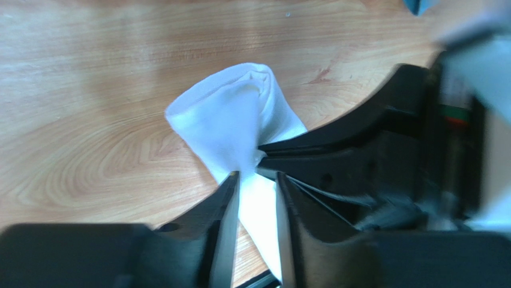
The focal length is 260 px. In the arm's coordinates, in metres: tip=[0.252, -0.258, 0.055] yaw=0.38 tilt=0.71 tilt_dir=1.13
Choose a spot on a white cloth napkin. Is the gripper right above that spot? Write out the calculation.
White cloth napkin: at (233, 120)
Where the gripper would land: (220, 146)
Offset right in the picture ≈ -0.005 m (measured in the arm's xy plane; from this camera angle, the point appears right of the landing spot)
Offset up in the picture ≈ 0.030 m
Picture right, in the arm's axes = (cos(yaw), sin(yaw)) = (cos(0.38), sin(0.38)) = (0.929, 0.371)
Picture up, in the arm's axes = (-sin(yaw), cos(yaw)) = (-0.371, 0.929)
Move = offset right × picture right + offset up × picture up = -0.005 × (0.929, 0.371) + 0.030 × (-0.371, 0.929) = (-0.016, 0.026) m
Target = tip + move = (0.252, -0.258) + (-0.016, 0.026) = (0.236, -0.232) m
Distance to move = √((-0.016)² + 0.026²) = 0.031 m
Lined up (within 0.02 m)? 0.031 ≥ 0.02, so no
